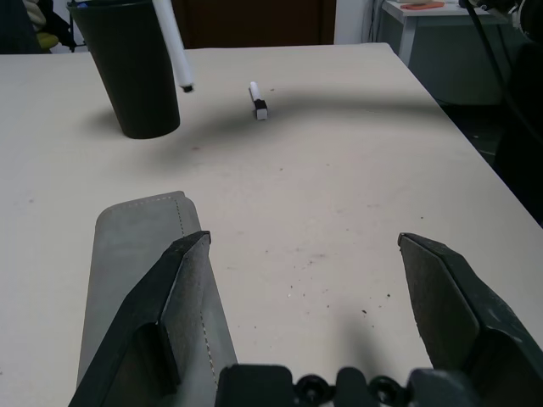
Say the depth of point (x=41, y=301). (Unit: centimetres) Round it. Answer: 18 centimetres
I'm trying to figure out if point (x=438, y=35) or point (x=532, y=303) is closer to the camera. Which? Answer: point (x=532, y=303)
Tell me if point (x=184, y=223) is farther away than point (x=322, y=94). Answer yes or no. Answer: no
Please determine whether point (x=201, y=290) is closer to the camera than point (x=438, y=32). Answer yes or no. Answer: yes
In the actual world, point (x=201, y=290) is how far from point (x=532, y=303) in centimetres? Round it. Answer: 16 centimetres
